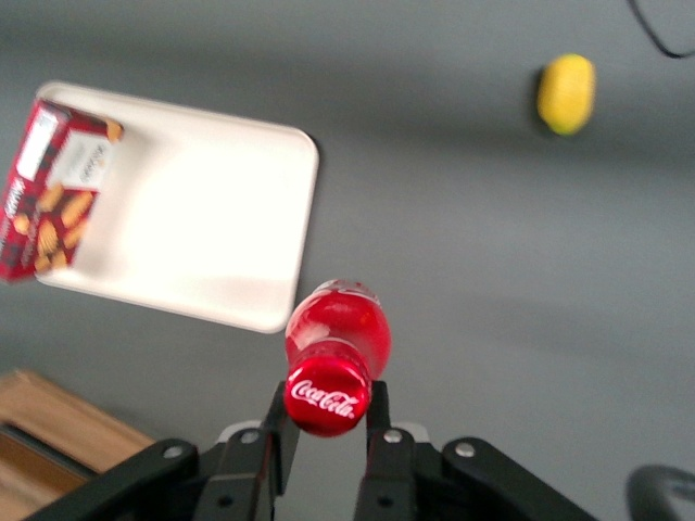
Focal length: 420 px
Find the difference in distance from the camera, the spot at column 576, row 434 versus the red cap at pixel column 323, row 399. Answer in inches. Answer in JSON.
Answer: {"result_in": 16.9}
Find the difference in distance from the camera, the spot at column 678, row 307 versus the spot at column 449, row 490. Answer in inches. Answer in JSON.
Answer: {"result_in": 16.6}
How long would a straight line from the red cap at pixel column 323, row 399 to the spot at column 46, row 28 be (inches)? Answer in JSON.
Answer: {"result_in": 25.3}
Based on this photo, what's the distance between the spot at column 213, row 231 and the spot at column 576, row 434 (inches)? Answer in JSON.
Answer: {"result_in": 21.6}
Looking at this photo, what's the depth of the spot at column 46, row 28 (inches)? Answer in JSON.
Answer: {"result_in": 20.6}
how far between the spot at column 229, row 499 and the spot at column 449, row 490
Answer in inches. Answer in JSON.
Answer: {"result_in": 2.0}
